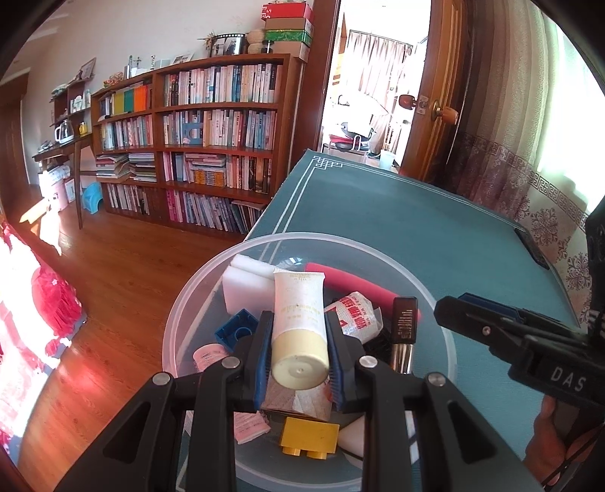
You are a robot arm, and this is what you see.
Can you tell if the spot at (x=273, y=190) is more than 500 millimeters away from the camera? True or false?
True.
Looking at this photo, what's the depth of the spot at (x=351, y=405) (millimetres)? Just the number.
65
Please give distance of the spot at (x=388, y=131) from the spot at (x=273, y=190). In millimetres, please. Just the number.
3608
Determine whether the spot at (x=207, y=154) or the spot at (x=443, y=248) is closer to the camera.
spot at (x=443, y=248)
